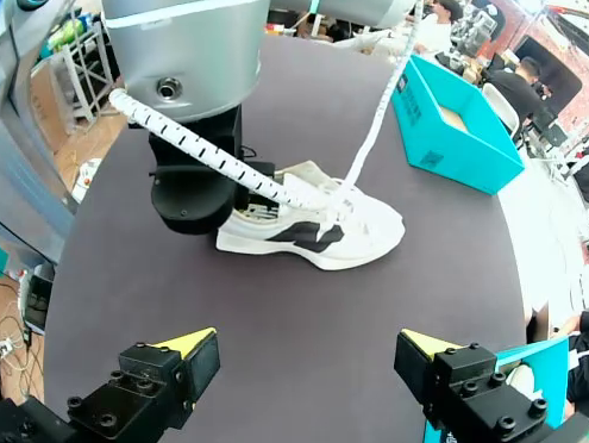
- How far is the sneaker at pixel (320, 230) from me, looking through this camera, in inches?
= 12
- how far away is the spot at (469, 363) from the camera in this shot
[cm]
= 5
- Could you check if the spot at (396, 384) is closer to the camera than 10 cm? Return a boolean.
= false
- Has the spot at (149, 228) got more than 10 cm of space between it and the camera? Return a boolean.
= true
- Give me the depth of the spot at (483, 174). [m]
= 0.47
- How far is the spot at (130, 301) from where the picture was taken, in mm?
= 290
